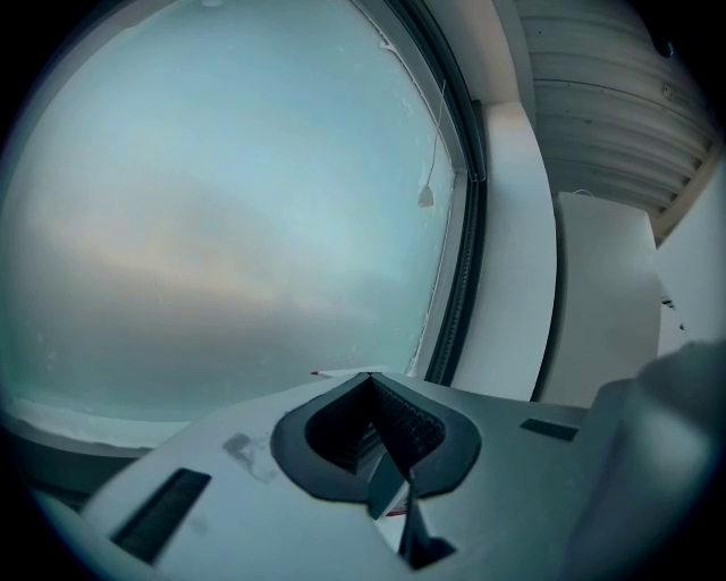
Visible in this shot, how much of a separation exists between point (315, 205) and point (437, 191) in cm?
39.7

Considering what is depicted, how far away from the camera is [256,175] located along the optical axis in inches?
4.66

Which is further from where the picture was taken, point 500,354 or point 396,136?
point 500,354

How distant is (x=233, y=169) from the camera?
0.10 m

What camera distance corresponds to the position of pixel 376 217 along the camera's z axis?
0.812ft

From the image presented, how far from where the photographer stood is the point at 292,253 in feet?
0.53

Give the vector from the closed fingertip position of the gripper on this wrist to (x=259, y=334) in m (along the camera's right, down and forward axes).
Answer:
(-0.107, -0.012, 0.035)

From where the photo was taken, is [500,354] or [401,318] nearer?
[401,318]

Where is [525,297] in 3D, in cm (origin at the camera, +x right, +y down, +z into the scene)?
(48.8, 2.2, 41.0)

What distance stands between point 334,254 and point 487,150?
0.91 m

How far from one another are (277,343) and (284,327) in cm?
1.8

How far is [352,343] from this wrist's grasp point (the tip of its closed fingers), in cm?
14.9

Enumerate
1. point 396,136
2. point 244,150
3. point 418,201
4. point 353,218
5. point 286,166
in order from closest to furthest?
point 244,150, point 286,166, point 353,218, point 396,136, point 418,201

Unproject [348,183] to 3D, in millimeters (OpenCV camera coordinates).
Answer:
(-20, -135, 196)

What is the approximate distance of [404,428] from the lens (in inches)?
2.84

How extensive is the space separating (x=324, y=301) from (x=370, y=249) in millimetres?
104

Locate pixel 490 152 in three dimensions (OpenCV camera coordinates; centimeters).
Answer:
(56.4, -62.0, 54.4)

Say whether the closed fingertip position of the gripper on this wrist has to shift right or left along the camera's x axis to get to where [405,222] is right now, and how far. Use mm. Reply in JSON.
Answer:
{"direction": "right", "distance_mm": 70}

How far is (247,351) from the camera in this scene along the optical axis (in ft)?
0.45

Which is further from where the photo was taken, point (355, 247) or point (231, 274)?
point (355, 247)

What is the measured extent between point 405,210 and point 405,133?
165 mm

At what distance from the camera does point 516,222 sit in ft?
1.50

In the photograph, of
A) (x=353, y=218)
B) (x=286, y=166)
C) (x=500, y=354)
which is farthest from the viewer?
(x=500, y=354)

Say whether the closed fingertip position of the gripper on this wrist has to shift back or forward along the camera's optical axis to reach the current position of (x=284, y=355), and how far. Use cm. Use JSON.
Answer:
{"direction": "forward", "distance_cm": 5.8}

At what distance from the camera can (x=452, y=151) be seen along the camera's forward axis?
0.44m

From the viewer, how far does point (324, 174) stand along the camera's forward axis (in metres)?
0.17

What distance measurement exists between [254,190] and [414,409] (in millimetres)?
190
